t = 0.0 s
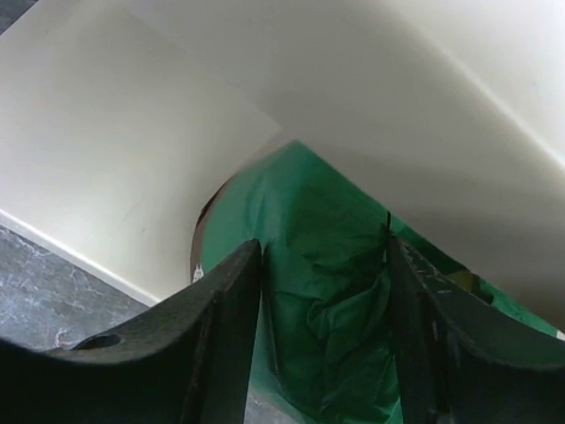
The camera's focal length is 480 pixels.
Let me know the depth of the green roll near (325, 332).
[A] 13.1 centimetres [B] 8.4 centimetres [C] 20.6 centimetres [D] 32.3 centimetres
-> [A]
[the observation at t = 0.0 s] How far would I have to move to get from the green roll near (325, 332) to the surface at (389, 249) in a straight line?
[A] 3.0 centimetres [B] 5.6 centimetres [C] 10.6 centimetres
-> [A]
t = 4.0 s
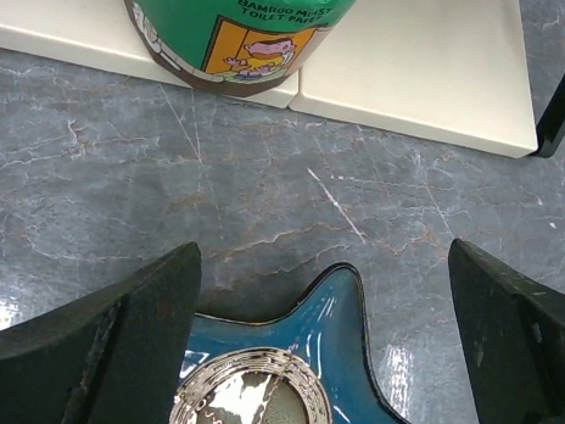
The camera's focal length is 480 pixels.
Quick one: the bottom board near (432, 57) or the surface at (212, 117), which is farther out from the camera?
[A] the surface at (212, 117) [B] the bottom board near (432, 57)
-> [B]
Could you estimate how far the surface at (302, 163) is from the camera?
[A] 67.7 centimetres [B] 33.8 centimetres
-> [B]
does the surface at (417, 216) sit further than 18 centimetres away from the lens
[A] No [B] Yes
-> [B]
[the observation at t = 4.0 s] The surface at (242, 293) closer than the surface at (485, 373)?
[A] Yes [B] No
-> [B]
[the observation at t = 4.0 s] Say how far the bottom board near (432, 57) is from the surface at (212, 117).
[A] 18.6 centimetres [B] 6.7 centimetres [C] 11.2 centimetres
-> [A]
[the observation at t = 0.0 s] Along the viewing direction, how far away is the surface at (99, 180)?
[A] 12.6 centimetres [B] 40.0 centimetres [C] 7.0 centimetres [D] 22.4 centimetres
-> [D]
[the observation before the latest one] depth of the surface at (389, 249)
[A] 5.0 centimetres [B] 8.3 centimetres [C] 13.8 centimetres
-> [C]
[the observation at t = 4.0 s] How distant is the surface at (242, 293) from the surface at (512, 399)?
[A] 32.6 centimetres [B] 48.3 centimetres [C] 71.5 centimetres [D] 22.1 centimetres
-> [D]
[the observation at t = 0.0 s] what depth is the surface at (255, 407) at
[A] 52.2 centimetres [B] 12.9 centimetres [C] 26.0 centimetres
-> [C]
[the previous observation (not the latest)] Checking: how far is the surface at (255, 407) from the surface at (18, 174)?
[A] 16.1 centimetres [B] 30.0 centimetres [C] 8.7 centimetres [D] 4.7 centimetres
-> [A]
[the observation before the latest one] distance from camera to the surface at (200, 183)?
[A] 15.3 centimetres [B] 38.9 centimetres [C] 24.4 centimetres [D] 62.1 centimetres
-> [C]
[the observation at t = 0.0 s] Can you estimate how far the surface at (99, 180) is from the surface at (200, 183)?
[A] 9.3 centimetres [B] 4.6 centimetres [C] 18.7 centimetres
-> [B]
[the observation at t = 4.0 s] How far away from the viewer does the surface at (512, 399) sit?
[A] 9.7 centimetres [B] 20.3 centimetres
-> [A]
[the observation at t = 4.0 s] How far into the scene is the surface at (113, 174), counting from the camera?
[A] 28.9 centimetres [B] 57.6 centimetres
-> [A]
